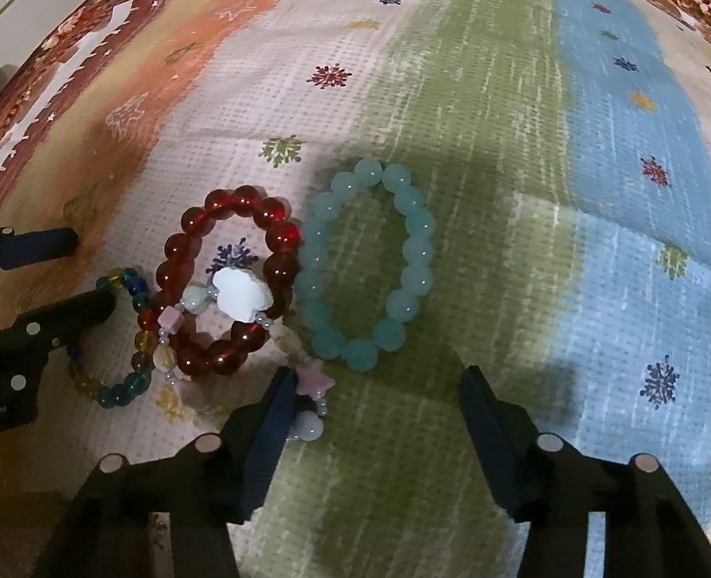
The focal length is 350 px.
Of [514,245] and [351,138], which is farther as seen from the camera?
[351,138]

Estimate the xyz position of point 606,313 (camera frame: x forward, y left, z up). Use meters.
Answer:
(0.113, -0.099, -0.010)

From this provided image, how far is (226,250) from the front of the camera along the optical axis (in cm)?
13.7

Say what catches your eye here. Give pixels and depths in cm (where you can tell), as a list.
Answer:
- red bracelet (281,266)
- cloth (495,92): 15.5 cm
- aqua bracelet (366,264)

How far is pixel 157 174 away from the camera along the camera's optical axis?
15.7cm

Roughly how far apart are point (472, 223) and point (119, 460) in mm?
141

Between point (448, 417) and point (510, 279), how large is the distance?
0.06m

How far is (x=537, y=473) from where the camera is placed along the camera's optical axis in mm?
63

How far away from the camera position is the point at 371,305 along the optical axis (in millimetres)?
124

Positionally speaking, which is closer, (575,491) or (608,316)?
(575,491)

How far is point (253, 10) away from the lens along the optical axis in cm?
20.8

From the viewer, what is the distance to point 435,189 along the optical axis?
0.14 m

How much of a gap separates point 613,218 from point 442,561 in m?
0.16

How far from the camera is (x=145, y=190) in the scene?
15.5 cm

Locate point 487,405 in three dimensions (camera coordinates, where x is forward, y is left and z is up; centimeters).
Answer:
(8.7, -3.6, -3.2)

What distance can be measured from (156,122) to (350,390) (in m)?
0.19

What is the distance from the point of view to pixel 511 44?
170 millimetres

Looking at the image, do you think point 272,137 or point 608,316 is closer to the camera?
point 608,316
